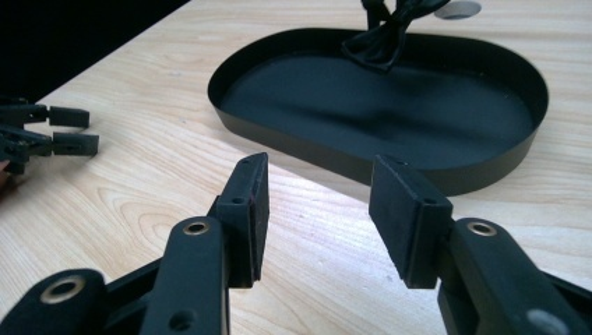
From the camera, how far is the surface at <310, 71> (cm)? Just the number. 33
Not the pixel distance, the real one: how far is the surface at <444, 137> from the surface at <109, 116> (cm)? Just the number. 40
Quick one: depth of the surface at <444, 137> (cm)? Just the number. 23
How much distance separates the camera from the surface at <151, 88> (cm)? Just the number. 42
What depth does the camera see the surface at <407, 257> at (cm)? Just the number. 8
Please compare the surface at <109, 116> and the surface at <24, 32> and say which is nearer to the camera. surface at <109, 116>
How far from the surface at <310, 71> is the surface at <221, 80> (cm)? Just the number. 10
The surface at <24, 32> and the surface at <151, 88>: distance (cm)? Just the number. 38
